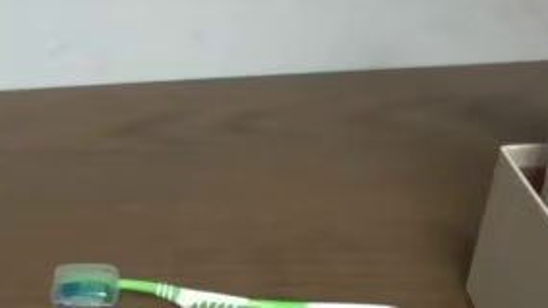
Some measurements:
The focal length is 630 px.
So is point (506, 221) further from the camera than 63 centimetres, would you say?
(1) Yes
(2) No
2
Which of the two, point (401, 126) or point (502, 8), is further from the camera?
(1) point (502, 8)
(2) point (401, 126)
1
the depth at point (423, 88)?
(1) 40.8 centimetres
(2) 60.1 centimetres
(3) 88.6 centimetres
2
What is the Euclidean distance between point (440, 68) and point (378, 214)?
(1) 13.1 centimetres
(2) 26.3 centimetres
2
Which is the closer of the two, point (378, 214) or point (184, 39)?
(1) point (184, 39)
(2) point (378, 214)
2
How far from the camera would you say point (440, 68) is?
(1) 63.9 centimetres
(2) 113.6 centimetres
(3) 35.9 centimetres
1
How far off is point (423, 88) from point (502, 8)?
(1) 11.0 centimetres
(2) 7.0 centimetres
1
